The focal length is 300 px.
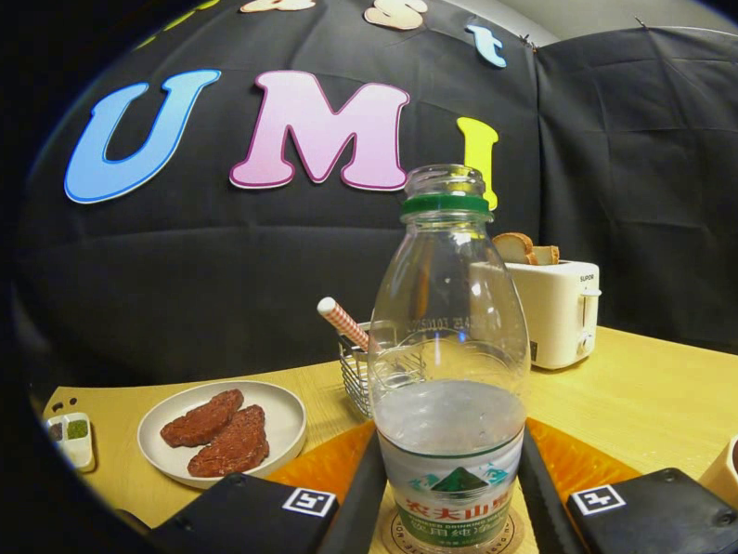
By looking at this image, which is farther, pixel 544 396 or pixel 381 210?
pixel 381 210

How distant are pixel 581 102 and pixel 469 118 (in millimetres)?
527

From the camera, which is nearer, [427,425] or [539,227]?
[427,425]

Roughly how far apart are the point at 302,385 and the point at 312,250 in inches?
9.76

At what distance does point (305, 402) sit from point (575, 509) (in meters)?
0.342

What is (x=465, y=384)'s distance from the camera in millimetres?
84

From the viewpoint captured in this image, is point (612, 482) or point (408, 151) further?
point (408, 151)

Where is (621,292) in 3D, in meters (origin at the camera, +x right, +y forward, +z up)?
(0.752, 0.687, -0.041)

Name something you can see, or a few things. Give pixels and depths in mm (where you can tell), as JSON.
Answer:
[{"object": "round coaster", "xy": [406, 546]}, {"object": "wire basket", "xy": [357, 379]}, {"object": "orange mat", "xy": [329, 463], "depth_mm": 97}, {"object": "white plate", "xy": [282, 416], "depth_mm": 289}, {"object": "toaster", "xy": [555, 309], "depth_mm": 334}, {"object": "small dish", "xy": [73, 435]}]

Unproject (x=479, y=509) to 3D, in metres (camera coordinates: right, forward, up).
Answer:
(0.033, 0.078, -0.103)

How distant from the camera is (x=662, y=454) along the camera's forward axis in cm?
11.8

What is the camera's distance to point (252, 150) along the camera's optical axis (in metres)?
0.448

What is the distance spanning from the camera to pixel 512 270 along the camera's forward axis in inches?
15.44

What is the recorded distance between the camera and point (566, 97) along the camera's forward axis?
765 millimetres

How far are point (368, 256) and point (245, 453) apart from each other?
43.1 cm

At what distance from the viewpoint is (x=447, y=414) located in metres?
0.083

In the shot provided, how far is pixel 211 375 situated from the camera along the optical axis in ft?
1.419

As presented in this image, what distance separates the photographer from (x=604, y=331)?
49.6 cm
